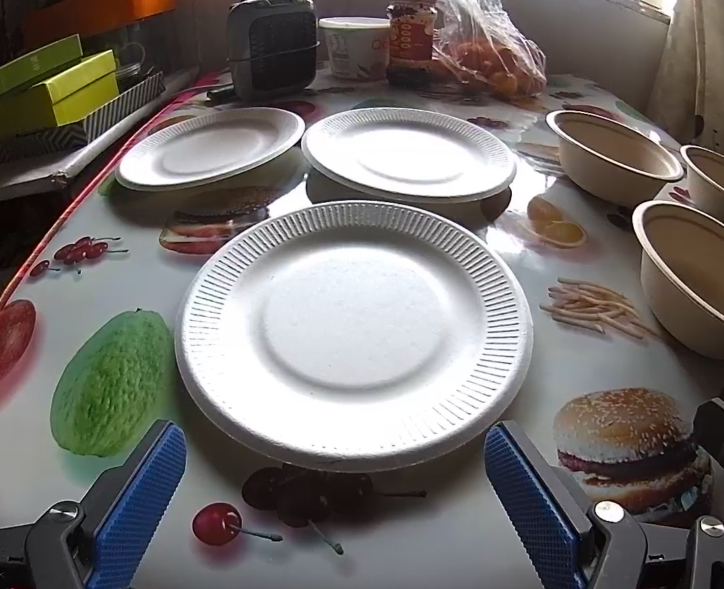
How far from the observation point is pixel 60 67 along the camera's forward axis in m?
0.39

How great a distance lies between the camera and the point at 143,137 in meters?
0.40

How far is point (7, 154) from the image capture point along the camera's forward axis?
430mm

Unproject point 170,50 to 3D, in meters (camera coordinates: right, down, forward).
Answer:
(-0.372, -0.497, 0.664)

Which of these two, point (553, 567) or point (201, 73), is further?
point (201, 73)

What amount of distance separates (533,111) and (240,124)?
367 millimetres

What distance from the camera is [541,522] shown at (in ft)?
0.24

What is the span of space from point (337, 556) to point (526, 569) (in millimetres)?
70

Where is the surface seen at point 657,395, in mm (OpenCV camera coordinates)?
(155, 50, 171)

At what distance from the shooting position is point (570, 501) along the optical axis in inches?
2.82

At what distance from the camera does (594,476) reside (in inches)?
5.65

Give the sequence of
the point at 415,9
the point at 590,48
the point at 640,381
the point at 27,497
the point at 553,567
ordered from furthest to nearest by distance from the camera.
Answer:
the point at 590,48 → the point at 415,9 → the point at 640,381 → the point at 27,497 → the point at 553,567

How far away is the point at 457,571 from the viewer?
0.12 metres

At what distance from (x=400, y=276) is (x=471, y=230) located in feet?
0.24

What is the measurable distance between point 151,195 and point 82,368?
0.17 meters

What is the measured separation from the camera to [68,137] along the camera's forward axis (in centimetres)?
41.5

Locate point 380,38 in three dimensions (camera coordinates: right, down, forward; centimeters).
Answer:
(3.2, -35.3, 49.3)

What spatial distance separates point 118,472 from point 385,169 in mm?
282

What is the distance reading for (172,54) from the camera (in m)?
0.68

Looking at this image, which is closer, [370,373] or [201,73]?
[370,373]

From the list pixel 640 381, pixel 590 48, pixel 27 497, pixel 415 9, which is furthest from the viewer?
pixel 590 48

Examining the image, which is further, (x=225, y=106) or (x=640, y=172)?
(x=225, y=106)

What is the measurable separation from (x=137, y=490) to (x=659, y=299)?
0.26 meters
